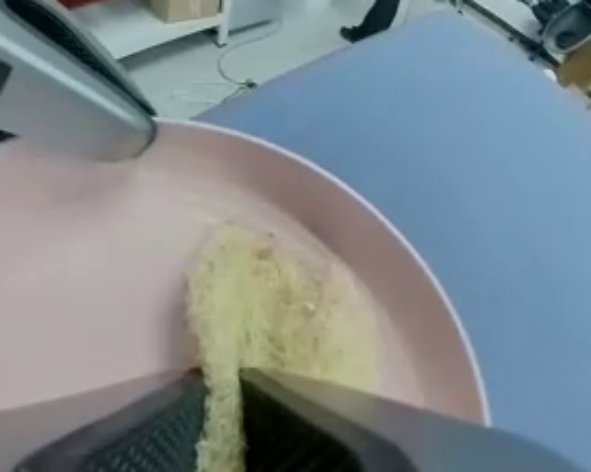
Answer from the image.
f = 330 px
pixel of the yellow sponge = (270, 303)
